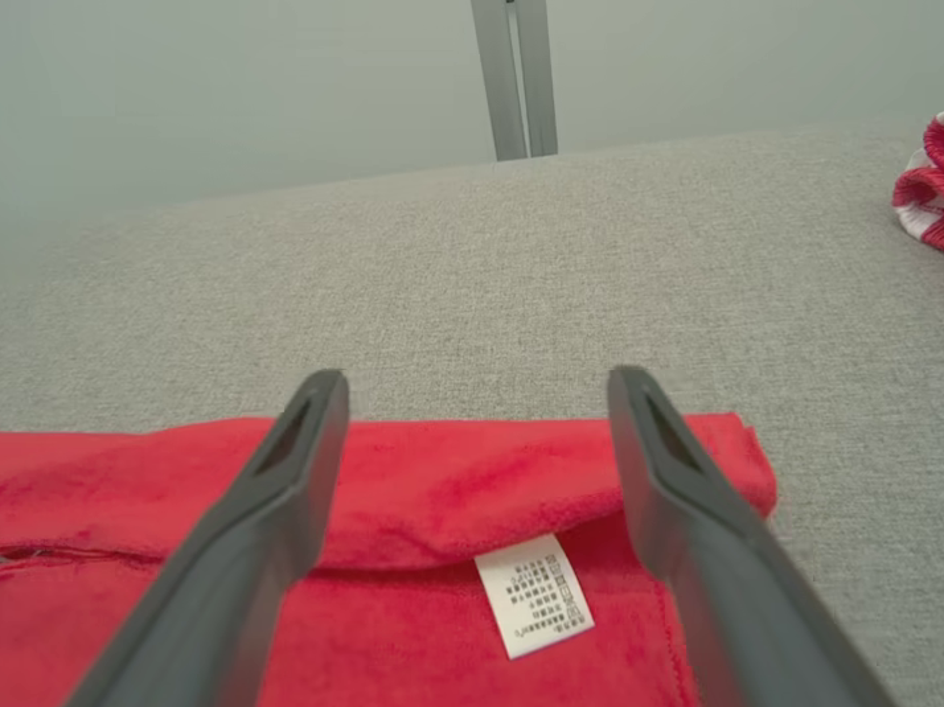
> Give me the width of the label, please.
It's about 2.6 centimetres across.
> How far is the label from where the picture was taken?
I'd estimate 18.8 centimetres.
